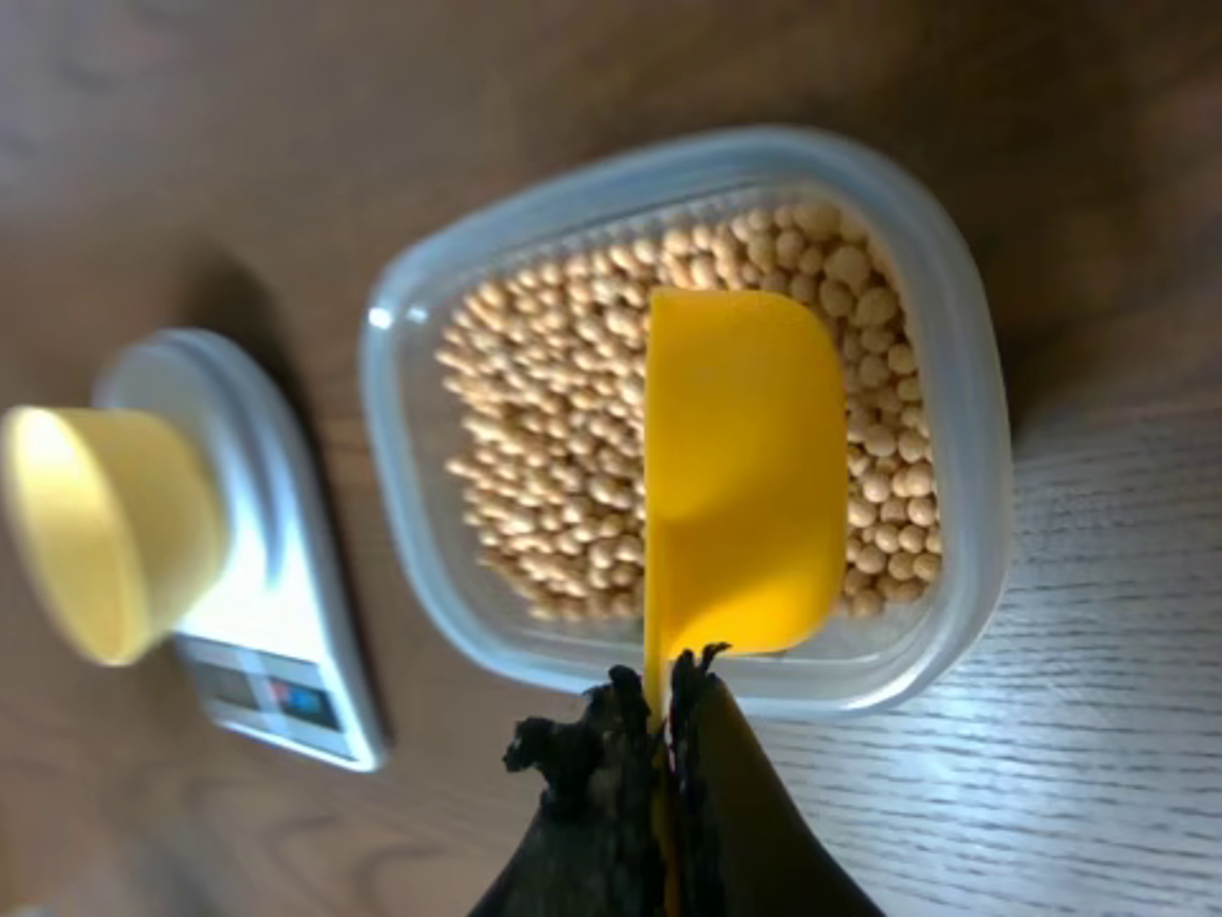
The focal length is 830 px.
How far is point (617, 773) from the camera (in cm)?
7.6
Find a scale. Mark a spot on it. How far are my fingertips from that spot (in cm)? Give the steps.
Where the fingertips would meet: pixel (634, 757), depth ≈ 9.5 cm
Scale: pixel (263, 635), depth ≈ 40.7 cm
Ahead = object depth − fingertip depth = 40.7 − 9.5 = 31.2 cm
Right of the fingertips ≈ -18.4 cm
Down from the fingertips ≈ 5.5 cm
Straight-line distance = √(ahead² + right² + down²) = √(31.2² + (-18.4)² + 5.5²) = 36.6 cm
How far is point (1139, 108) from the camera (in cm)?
17.2
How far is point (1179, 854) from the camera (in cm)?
20.1
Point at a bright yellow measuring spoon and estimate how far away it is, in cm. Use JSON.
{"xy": [742, 396], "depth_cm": 10.9}
